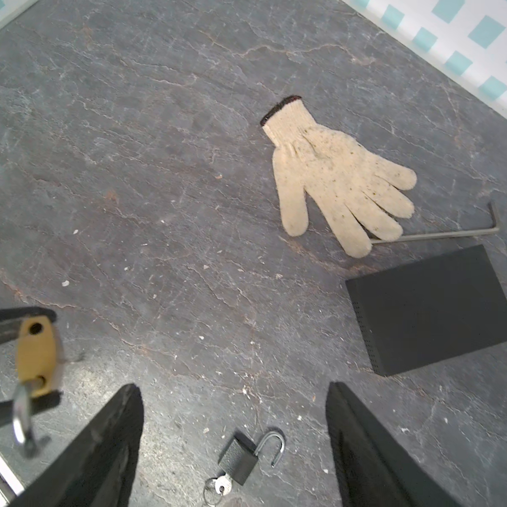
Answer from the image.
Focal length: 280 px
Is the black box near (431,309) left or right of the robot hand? Right.
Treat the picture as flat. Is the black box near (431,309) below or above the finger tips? Above.
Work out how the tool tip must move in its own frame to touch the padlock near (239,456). Right by 0.8 cm / down by 22.5 cm / forward by 10.5 cm.
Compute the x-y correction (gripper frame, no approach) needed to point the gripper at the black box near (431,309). Right by 21.8 cm / down by 11.2 cm.
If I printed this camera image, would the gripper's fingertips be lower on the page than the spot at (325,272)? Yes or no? Yes.
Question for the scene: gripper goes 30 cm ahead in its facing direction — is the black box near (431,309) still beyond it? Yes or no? No.
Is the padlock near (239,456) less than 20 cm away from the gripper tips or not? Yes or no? No.
